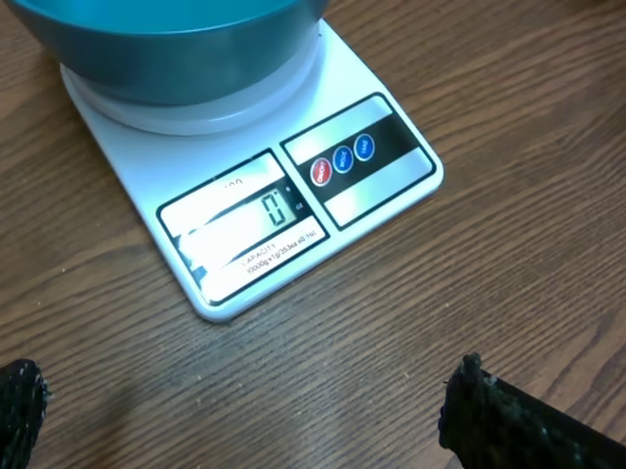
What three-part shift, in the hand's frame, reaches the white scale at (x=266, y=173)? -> The displacement from the fingertips to the white scale in the end-effector frame is 0.008 metres to the right, 0.006 metres up and 0.135 metres forward.
